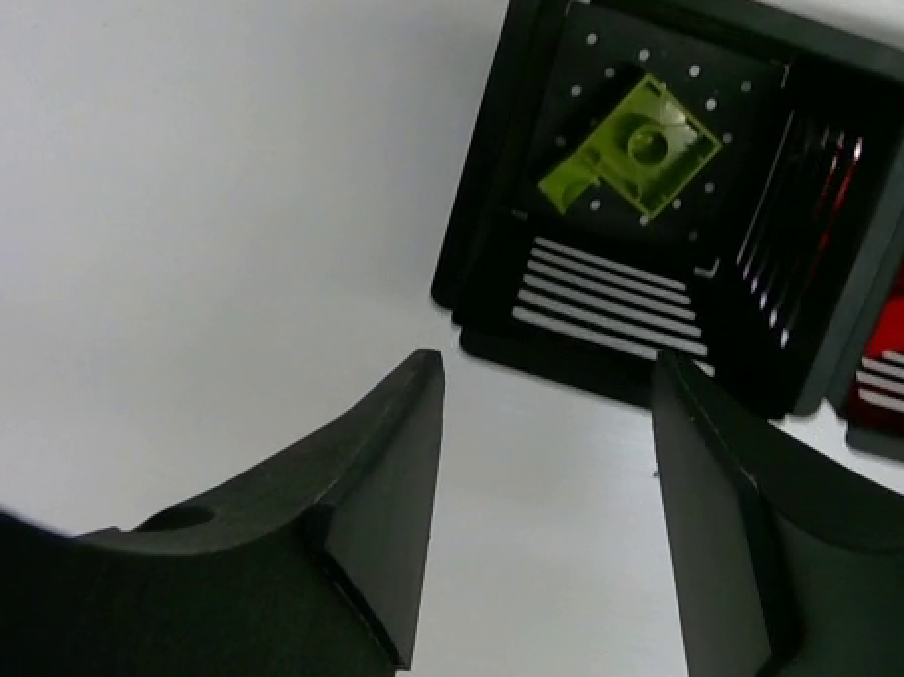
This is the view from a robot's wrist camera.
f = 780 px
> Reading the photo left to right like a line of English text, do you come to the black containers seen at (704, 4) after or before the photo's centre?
after
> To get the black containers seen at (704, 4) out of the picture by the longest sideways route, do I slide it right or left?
left
